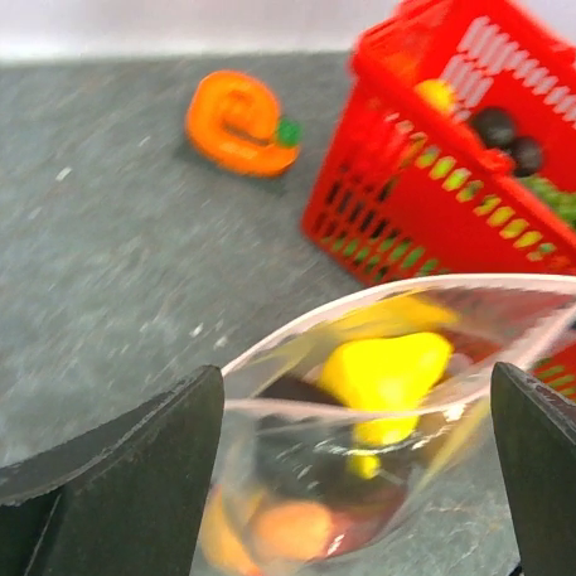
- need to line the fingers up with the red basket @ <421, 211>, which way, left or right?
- right
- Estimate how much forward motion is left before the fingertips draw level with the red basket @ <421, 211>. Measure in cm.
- 30.4 centimeters
